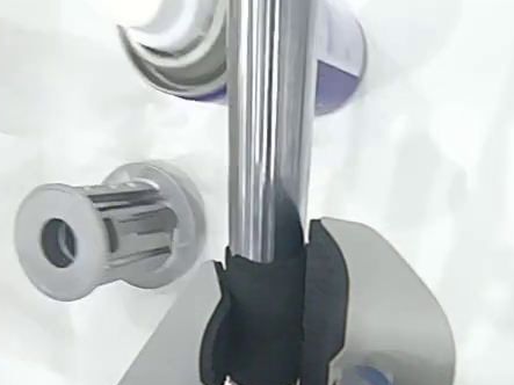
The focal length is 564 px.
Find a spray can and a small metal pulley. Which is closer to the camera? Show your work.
Spray can: pixel (186, 10), depth: about 12.7 cm
Small metal pulley: pixel (107, 224), depth: about 21.4 cm
Depths: 12.7 < 21.4
Closer to the camera: spray can
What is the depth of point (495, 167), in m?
0.207
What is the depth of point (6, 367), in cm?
33.5
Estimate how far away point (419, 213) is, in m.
0.222
